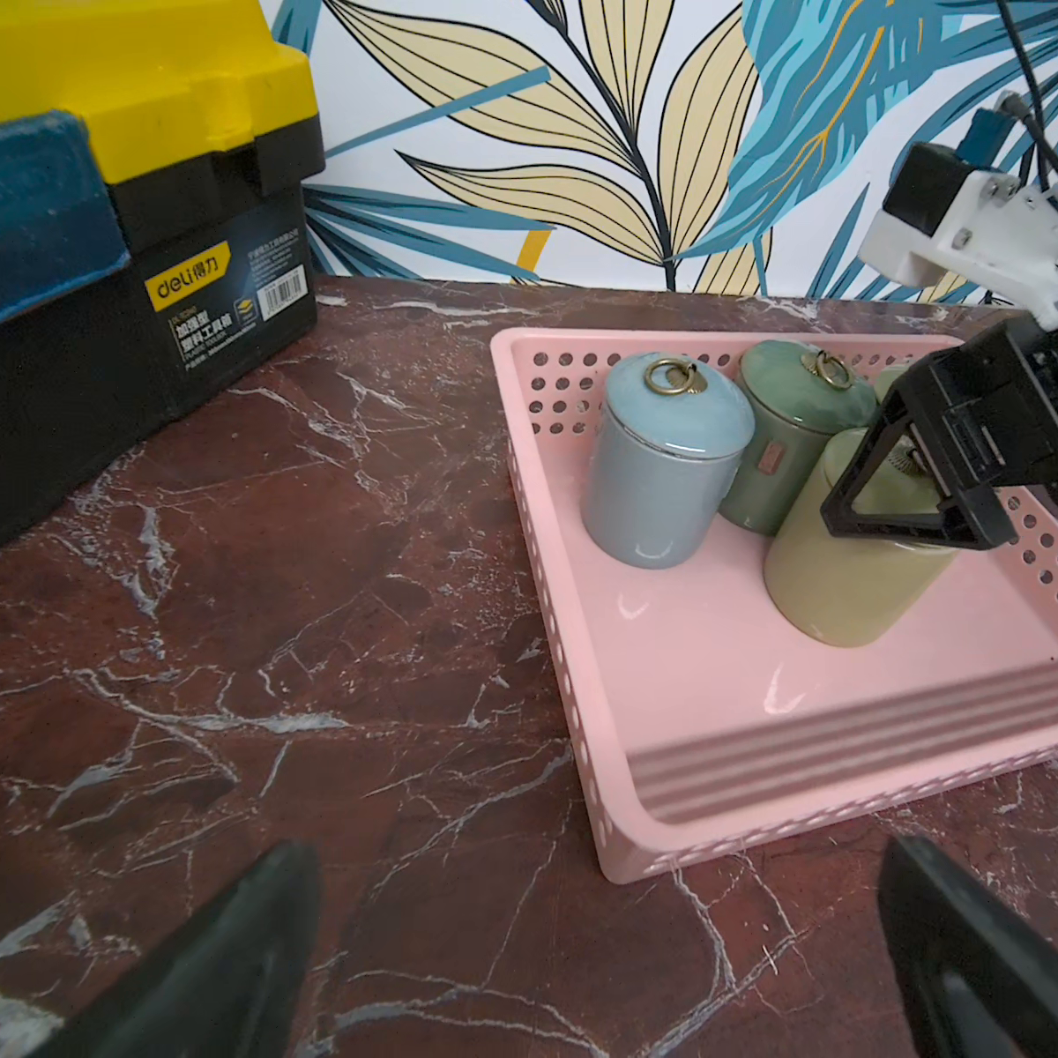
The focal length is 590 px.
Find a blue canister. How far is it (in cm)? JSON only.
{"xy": [658, 478], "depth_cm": 29.3}
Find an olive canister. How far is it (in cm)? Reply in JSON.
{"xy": [842, 577], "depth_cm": 30.2}
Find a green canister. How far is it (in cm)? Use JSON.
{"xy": [788, 432], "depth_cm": 32.4}
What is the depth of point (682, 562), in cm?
35.0
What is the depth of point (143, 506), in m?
0.310
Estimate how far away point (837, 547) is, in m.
0.296
